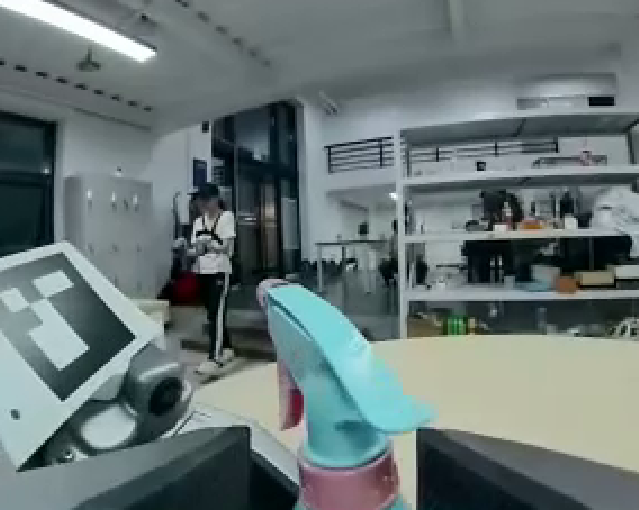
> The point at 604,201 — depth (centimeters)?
Somewhere near 195.3 cm.
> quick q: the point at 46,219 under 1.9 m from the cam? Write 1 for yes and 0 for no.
0
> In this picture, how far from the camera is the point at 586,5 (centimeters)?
Roughly 199.2 cm.
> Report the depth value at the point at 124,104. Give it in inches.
146.2 in, roughly.
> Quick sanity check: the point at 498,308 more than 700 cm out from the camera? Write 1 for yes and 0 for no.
0
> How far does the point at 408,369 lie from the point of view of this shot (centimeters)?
The point at 408,369 sits about 58.0 cm away.
